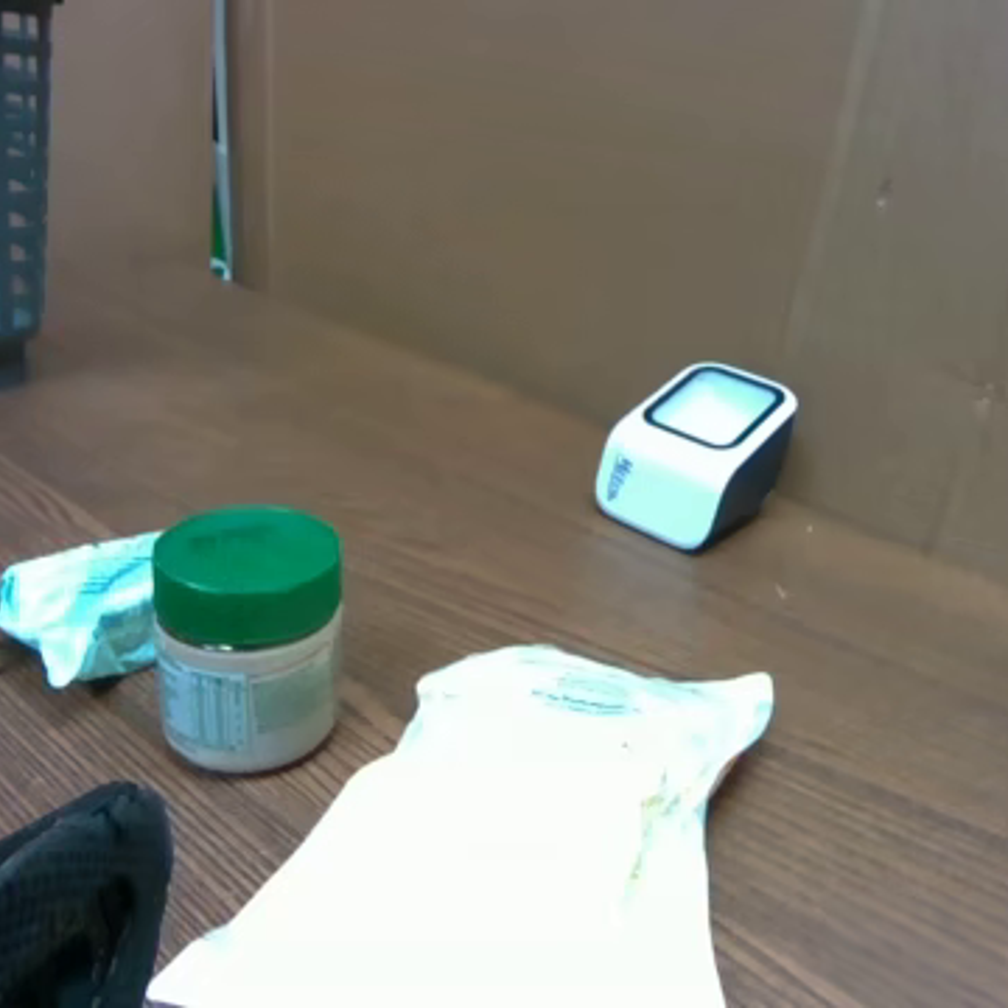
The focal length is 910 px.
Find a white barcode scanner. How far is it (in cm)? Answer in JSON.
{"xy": [698, 443], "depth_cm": 57.5}
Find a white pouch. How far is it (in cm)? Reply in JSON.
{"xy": [494, 880], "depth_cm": 29.0}
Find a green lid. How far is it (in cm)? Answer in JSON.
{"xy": [245, 558], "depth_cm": 32.8}
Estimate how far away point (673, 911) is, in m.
0.290
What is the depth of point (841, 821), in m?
0.376
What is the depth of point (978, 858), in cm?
37.1
